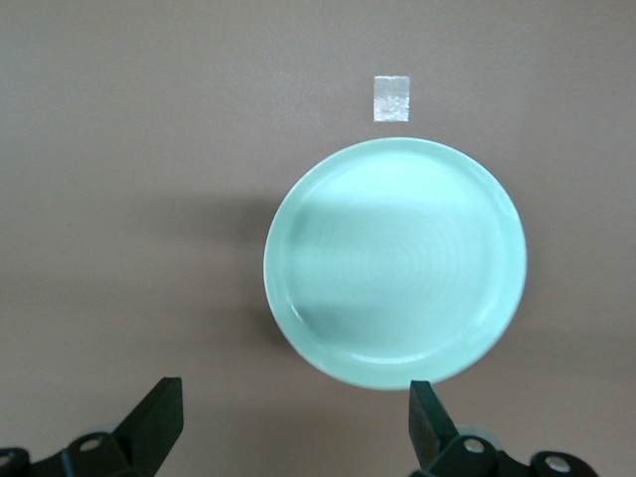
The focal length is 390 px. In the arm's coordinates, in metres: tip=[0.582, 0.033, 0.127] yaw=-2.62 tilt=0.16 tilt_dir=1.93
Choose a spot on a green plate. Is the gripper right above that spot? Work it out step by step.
Green plate: at (394, 272)
Where the gripper would land: (311, 282)
Offset right in the picture ≈ 0.062 m
Offset up in the picture ≈ 0.006 m
Picture right, in the arm's axes = (cos(yaw), sin(yaw)) = (cos(-2.62), sin(-2.62)) = (-0.867, -0.498)
Picture up, in the arm's axes = (-sin(yaw), cos(yaw)) = (0.498, -0.867)
Move = offset right · picture right + offset up · picture up = 0.062 · (-0.867, -0.498) + 0.006 · (0.498, -0.867) = (-0.051, -0.036) m
Target = tip + move = (0.582, 0.033) + (-0.051, -0.036) = (0.531, -0.003) m
Length of the move = √((-0.051)² + (-0.036)²) = 0.062 m
Lined up (within 0.02 m)? 0.062 ≥ 0.02, so no
